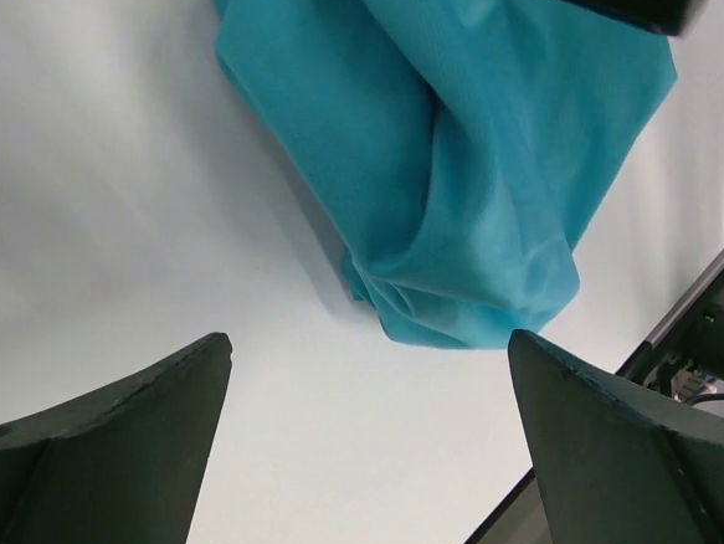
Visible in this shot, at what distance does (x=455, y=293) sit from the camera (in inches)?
6.55

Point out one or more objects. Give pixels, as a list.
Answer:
- teal-blue t-shirt (470, 144)

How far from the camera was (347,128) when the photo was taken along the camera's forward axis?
0.158 m

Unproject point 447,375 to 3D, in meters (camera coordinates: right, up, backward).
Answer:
(0.049, -0.060, -0.276)

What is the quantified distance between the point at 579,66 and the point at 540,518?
1.106 ft

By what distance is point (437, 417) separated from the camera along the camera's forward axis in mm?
281

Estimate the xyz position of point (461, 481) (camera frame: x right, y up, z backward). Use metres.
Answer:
(0.065, -0.137, -0.311)

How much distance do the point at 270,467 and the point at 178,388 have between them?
129 mm

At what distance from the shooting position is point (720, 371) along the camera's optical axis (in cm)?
42.8

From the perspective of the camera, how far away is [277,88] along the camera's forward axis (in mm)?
152

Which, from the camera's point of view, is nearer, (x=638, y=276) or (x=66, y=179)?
(x=66, y=179)

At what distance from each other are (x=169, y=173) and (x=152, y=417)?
9.7 centimetres

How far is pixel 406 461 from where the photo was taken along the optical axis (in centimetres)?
27.5

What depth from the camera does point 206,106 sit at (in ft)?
0.555

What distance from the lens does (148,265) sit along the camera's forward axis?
0.171m

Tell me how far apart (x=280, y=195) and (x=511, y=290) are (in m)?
0.095

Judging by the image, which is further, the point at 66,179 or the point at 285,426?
the point at 285,426

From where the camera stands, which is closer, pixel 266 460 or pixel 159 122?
pixel 159 122
